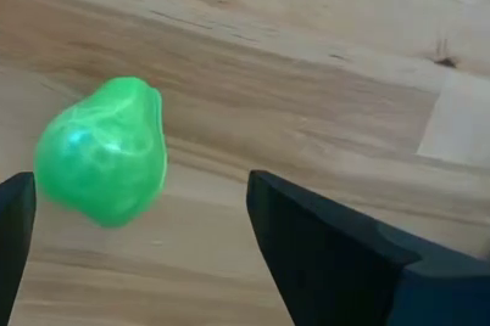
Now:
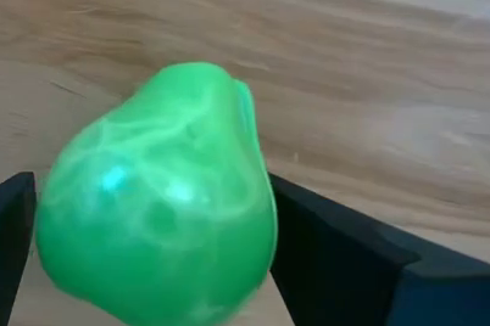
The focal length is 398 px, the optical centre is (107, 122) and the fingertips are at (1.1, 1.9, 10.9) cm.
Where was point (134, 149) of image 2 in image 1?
[89, 121]
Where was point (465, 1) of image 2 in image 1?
[296, 50]
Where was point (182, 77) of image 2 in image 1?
[118, 85]
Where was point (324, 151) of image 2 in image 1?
[212, 136]
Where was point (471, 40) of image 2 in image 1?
[301, 73]
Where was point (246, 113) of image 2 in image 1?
[156, 107]
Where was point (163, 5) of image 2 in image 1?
[112, 41]
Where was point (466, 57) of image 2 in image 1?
[300, 84]
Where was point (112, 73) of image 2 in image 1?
[79, 80]
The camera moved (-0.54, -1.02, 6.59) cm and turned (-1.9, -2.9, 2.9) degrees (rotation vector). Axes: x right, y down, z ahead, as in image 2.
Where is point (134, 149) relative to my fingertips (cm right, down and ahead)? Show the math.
Same point in image 1: (89, 121)
Lens distortion: small
Corrected for the turn = (89, 121) rotated by (1.9, 2.9, -2.9) degrees = (109, 108)
Parallax in y = 108 − 149 = -41 px
Pixels from centre = 108 − 122 = -14 px
Depth = (focal length × move down − pixels from centre × move ahead) / parallax = (398 × (-1.02) − (-14) × 6.59) / (-41) = (-405.96 − (-92.26)) / (-41) = -313.7 / (-41) = 7.7 cm
Right of the camera = (x − centre x) × depth / focal length = (134 − 107) × 7.7 / 398 = 0.5 cm
Down from the camera = (y − centre y) × depth / focal length = (149 − 122) × 7.7 / 398 = 0.5 cm
From the fingertips = (right, down, depth) − fingertips = (0.5, 0.5, 7.7) − (1.1, 1.9, 10.9) = (-0.6, -1.4, -3.2) cm
Between the fingers? no
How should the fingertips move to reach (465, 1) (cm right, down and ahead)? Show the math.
Same point in image 1: (296, 50)
Lens distortion: small
Corrected for the turn = (296, 50) rotated by (1.9, 2.9, -2.9) degrees = (318, 24)
Parallax in x = 318 − 465 = -147 px
Pixels from centre = 318 − 107 = 211 px
Depth = (focal length × move right − pixels from centre × move ahead) / parallax = (398 × (-0.54) − 211 × 6.59) / (-147) = (-214.92 − 1390.49) / (-147) = -1605.41 / (-147) = 10.9 cm
Right of the camera = (x − centre x) × depth / focal length = (465 − 107) × 10.9 / 398 = 9.8 cm
Down from the camera = (y − centre y) × depth / focal length = (1 − 122) × 10.9 / 398 = -3.3 cm
From the fingertips = (right, down, depth) − fingertips = (9.8, -3.3, 10.9) − (1.1, 1.9, 10.9) = (8.7, -5.2, 0.0) cm
Between the fingers? no
